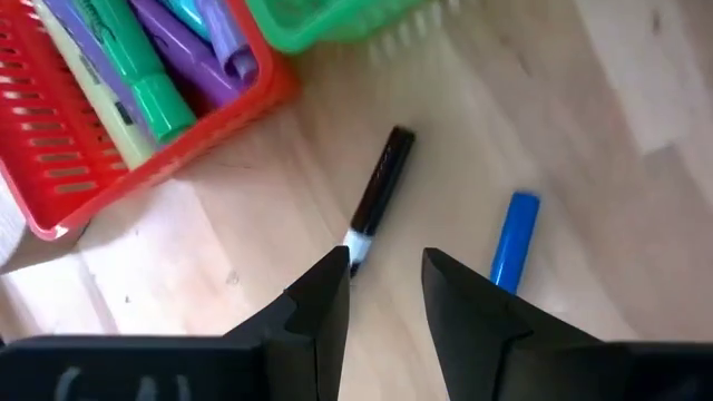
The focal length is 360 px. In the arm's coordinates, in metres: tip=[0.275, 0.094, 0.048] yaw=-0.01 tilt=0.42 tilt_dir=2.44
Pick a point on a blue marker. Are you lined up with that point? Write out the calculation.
Blue marker: at (516, 241)
Where the gripper would land: (419, 240)
Error right in the image ≈ 0.038 m
Error up in the image ≈ 0.003 m
Image right, in the arm's axes = (cos(yaw), sin(yaw)) = (cos(-0.01), sin(-0.01)) = (1.000, -0.010)
Image up, in the arm's axes = (-sin(yaw), cos(yaw)) = (0.010, 1.000)
Move = error right * image right + error up * image up = 0.038 * (1.000, -0.010) + 0.003 * (0.010, 1.000) = (0.038, 0.003) m
Target = tip + move = (0.275, 0.094) + (0.038, 0.003) = (0.313, 0.097) m
Length of the move = sqrt(0.038^2 + 0.003^2) = 0.038 m
Lined up (within 0.02 m)? 0.038 >= 0.02, so no
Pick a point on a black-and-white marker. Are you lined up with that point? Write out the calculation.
Black-and-white marker: at (379, 195)
Where the gripper would land: (419, 240)
Error right in the image ≈ -0.014 m
Error up in the image ≈ 0.020 m
Image right, in the arm's axes = (cos(yaw), sin(yaw)) = (cos(-0.01), sin(-0.01)) = (1.000, -0.010)
Image up, in the arm's axes = (-sin(yaw), cos(yaw)) = (0.010, 1.000)
Move = error right * image right + error up * image up = -0.014 * (1.000, -0.010) + 0.020 * (0.010, 1.000) = (-0.014, 0.020) m
Target = tip + move = (0.275, 0.094) + (-0.014, 0.020) = (0.261, 0.114) m
Length of the move = sqrt((-0.014)^2 + 0.020^2) = 0.024 m
Lined up (within 0.02 m)? 0.024 >= 0.02, so no
